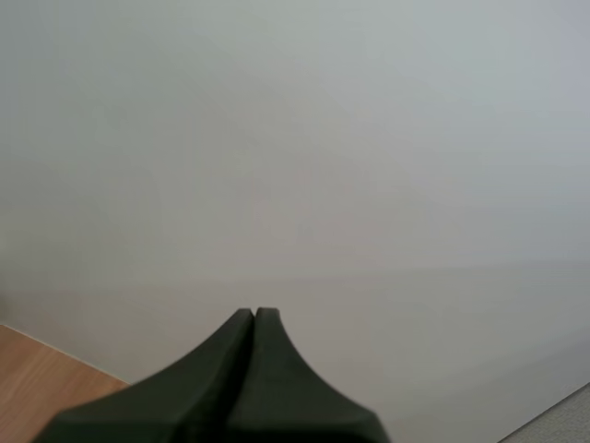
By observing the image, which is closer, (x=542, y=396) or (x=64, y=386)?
(x=542, y=396)

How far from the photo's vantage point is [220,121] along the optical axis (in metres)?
0.341

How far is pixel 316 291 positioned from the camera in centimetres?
42.9

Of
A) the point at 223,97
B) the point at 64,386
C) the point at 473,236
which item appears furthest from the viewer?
the point at 64,386

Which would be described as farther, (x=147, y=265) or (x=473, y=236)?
(x=147, y=265)

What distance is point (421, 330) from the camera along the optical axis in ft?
1.436

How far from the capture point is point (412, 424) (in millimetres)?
528

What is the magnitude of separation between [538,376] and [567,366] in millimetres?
33

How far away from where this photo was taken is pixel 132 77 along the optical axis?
0.335m

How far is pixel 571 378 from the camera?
42.2cm

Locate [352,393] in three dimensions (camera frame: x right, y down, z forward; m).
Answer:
(0.080, 0.244, 0.515)

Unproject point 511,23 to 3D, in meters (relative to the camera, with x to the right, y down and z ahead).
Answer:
(0.160, -0.151, 0.264)

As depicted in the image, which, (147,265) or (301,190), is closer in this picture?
(301,190)

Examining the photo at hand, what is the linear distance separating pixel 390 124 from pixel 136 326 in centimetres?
44.2

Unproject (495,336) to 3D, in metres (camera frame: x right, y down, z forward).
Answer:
(0.233, 0.131, 0.417)

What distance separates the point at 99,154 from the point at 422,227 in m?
0.351

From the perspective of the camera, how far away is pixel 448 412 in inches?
19.90

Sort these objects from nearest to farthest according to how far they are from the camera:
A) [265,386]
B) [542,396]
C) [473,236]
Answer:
[265,386]
[473,236]
[542,396]

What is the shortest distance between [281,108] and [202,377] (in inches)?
11.46

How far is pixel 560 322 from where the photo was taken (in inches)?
15.43

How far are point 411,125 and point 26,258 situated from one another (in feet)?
1.716

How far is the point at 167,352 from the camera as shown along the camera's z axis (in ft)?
1.750

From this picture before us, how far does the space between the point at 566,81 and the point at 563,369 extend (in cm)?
33.5
